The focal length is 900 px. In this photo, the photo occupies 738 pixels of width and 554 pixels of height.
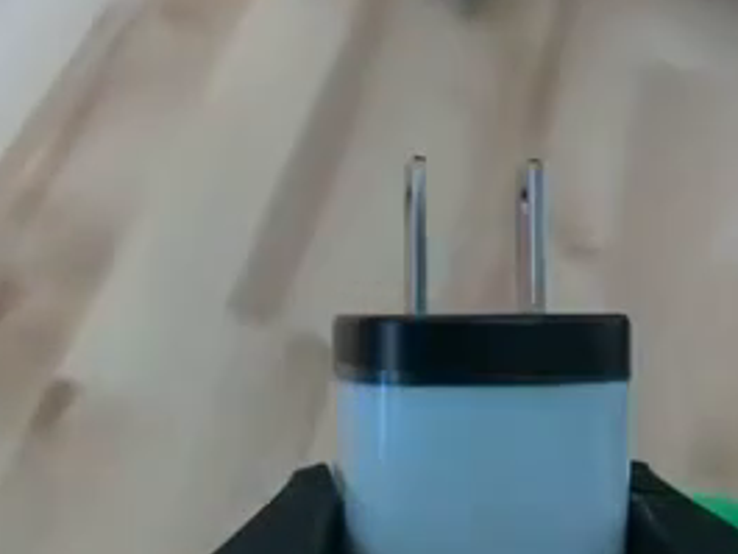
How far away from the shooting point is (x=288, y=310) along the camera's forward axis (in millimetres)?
326

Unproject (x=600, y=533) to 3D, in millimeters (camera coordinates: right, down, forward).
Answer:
(22, 25, 84)

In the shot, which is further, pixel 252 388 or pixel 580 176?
pixel 580 176

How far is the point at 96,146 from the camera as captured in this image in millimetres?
356

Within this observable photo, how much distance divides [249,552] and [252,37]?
347 millimetres

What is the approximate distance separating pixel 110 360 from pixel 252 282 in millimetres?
58

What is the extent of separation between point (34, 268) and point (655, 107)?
0.27 m

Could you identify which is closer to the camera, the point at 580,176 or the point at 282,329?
the point at 282,329

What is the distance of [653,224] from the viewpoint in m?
0.37

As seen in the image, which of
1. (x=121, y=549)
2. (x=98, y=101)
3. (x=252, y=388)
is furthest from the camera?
(x=98, y=101)

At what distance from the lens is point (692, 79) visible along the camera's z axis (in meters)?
0.42

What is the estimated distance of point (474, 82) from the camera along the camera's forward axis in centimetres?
40.3

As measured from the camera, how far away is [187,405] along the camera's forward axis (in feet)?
0.98

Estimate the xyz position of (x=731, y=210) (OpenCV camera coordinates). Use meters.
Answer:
(0.154, -0.028, 0.381)

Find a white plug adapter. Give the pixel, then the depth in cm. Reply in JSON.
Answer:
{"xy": [483, 491], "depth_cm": 8.2}

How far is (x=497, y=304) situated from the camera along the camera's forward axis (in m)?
0.34

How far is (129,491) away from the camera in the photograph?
0.922 ft

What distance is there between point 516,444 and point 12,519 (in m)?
0.23
